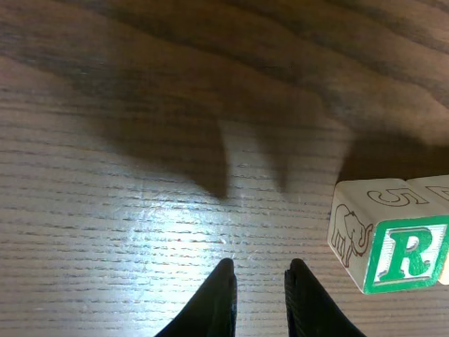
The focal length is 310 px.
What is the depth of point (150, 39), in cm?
8.9
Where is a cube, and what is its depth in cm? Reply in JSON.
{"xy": [390, 226], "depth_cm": 9.5}
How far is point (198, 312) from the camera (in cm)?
6.4
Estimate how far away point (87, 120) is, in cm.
9.3
